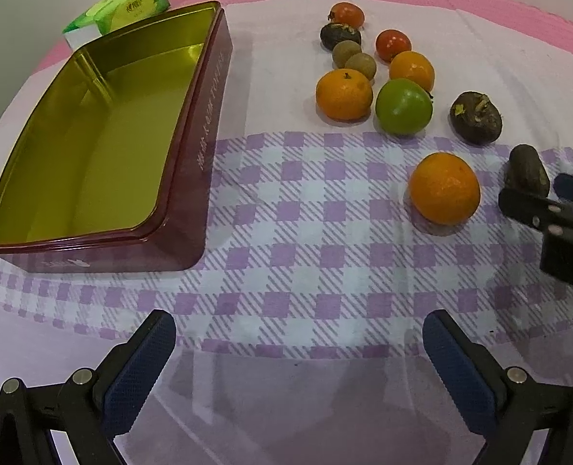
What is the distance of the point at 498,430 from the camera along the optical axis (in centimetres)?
4.3

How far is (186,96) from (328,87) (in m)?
0.09

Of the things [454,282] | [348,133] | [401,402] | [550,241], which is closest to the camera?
[550,241]

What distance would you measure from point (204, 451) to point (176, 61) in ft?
1.03

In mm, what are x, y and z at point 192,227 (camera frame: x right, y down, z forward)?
(-48, -3, 147)

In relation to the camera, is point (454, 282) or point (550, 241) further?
point (454, 282)

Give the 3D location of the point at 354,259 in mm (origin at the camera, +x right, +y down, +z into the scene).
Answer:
(35, 14, 151)

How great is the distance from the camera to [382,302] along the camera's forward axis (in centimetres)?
14.1

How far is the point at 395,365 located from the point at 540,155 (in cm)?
19.7

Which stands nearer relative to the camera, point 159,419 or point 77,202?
point 159,419

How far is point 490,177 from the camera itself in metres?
0.16

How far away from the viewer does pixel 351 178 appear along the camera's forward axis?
17.0cm

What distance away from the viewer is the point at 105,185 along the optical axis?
0.19 meters

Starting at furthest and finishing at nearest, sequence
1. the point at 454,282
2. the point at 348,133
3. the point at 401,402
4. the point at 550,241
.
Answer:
the point at 348,133 → the point at 454,282 → the point at 401,402 → the point at 550,241

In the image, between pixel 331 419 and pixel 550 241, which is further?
pixel 331 419

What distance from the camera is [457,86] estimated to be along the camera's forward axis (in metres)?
0.20

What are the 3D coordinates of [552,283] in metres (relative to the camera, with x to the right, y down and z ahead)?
(0.165, 0.033, 0.129)

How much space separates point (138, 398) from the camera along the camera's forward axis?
7.5cm

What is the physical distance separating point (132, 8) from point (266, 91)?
10.66 inches

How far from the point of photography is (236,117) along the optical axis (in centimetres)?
20.2

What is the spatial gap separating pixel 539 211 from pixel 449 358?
94 millimetres

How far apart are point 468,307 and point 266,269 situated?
0.11 m

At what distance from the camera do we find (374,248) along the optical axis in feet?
0.50
